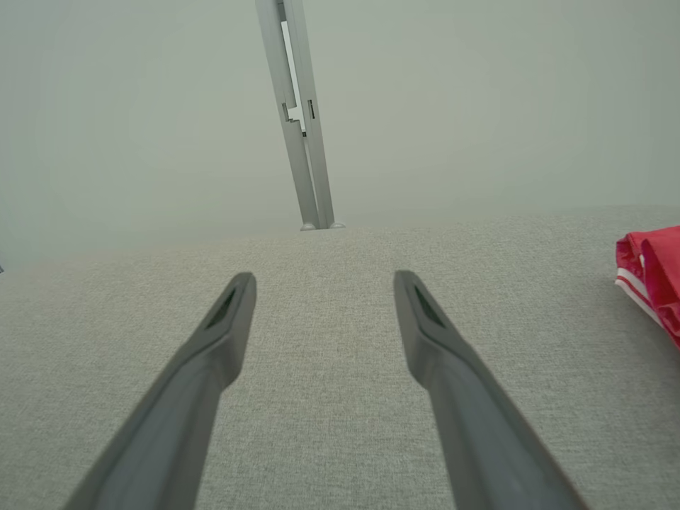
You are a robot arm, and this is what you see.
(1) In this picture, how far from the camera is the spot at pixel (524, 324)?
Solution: Approx. 0.276 meters
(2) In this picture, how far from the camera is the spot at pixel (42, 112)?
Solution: Approx. 0.722 meters
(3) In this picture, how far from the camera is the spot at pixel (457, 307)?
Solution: Approx. 0.299 meters
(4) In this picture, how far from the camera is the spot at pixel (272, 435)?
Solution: Approx. 0.220 meters
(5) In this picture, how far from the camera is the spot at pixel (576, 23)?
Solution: Approx. 0.577 meters
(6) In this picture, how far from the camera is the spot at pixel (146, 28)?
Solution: Approx. 0.627 meters
